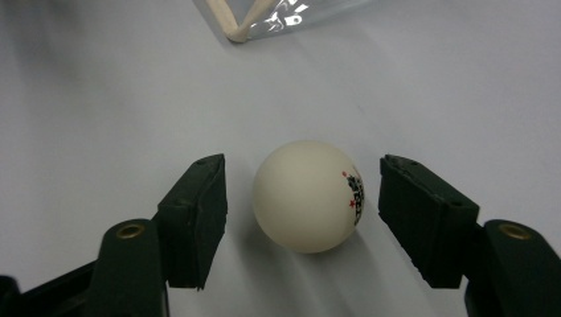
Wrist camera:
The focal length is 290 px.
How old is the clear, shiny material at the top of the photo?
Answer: The photo cannot show this.
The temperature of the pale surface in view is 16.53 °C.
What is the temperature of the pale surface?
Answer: The temperature of the pale surface is 16.53 °C.
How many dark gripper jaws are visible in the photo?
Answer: Two.
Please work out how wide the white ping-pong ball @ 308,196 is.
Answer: 3.6 cm
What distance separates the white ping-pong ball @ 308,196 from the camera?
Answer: 8.6 cm
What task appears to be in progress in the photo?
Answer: The gripper appears to be positioned to grasp the white ball, or to have just released it.
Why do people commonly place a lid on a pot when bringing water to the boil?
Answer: A lid retains heat and helps the water to boil sooner.
